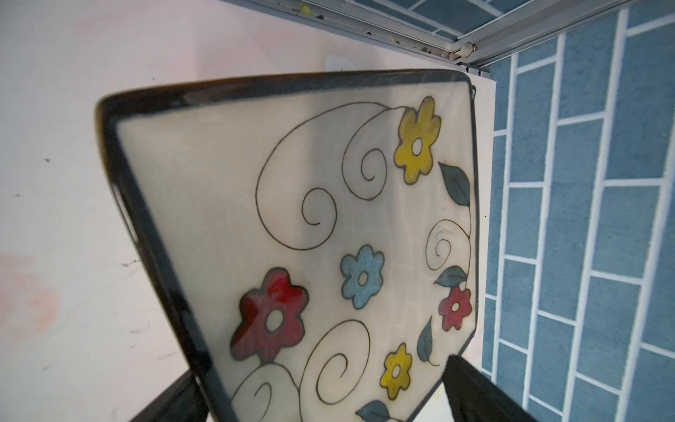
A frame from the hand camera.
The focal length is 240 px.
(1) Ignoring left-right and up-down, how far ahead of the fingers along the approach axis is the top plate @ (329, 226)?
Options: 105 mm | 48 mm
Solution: 48 mm
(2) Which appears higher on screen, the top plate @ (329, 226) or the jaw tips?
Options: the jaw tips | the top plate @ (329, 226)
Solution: the top plate @ (329, 226)
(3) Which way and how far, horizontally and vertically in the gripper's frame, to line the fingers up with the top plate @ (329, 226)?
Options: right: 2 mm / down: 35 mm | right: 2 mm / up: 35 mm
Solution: right: 2 mm / up: 35 mm
